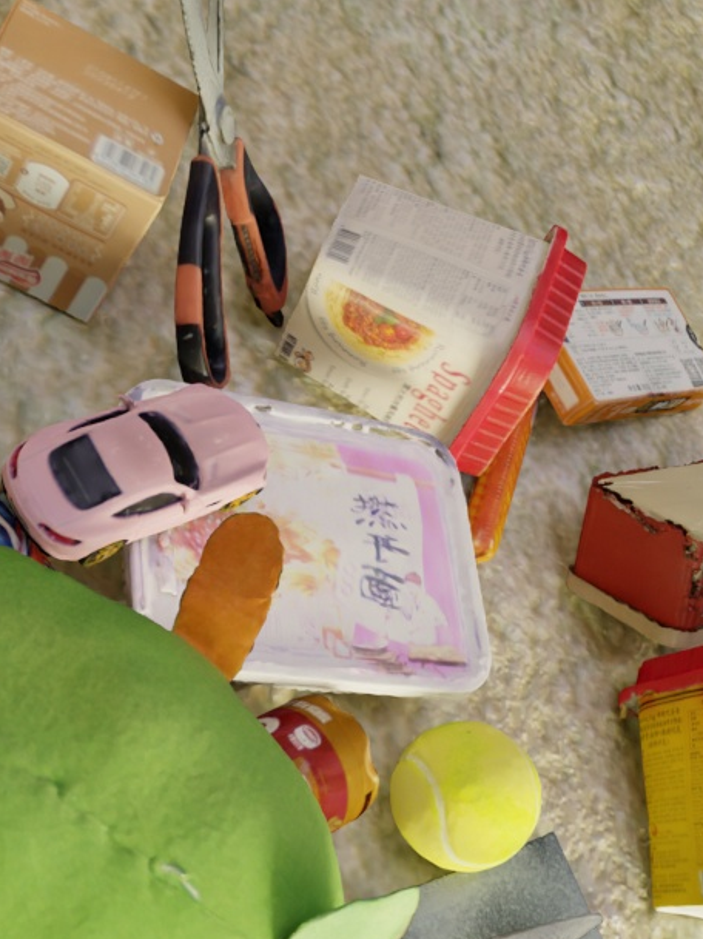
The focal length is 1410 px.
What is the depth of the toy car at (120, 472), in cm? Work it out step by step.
Edges: (13, 511), (261, 428)
True size ≈ 10.4 cm
Apparent size = sqrt((261 - 13)^2 + (511 - 428)^2) = 262 px
Distance = focal length * true size / apparent size = 1410 * 10.4 / 262 = 56.0 cm
